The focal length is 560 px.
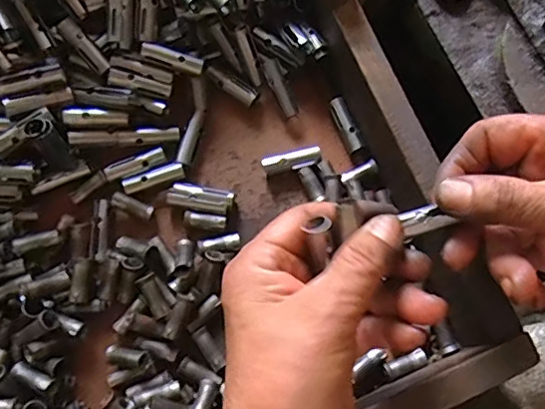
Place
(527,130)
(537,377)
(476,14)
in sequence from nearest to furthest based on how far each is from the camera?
(527,130), (537,377), (476,14)

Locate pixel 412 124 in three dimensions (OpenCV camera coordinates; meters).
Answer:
(0.077, -0.044, 0.301)

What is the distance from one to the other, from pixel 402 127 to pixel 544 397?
0.170 m

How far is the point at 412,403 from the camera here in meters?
0.262

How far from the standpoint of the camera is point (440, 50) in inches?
13.54

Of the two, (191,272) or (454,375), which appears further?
(191,272)

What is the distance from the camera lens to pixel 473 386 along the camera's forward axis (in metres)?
0.262

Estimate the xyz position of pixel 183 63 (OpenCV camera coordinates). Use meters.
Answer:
(-0.053, -0.084, 0.336)

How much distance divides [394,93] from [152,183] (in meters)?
0.151

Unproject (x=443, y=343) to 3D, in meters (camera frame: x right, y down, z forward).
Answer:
(0.098, 0.080, 0.314)

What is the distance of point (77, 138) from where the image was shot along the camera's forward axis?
0.335 metres

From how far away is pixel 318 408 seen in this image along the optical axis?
0.673ft

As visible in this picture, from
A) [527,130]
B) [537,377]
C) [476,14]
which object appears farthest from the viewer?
[476,14]

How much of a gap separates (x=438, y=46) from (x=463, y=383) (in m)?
0.202

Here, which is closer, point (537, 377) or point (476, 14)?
point (537, 377)

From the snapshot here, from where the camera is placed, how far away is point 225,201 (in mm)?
335

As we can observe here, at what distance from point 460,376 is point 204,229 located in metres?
0.163

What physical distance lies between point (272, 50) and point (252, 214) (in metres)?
0.105

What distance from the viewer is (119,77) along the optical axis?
333mm

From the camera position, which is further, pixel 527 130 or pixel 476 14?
pixel 476 14

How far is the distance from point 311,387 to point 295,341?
17 millimetres

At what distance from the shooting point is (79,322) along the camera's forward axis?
0.311 m

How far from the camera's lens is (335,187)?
33.0cm
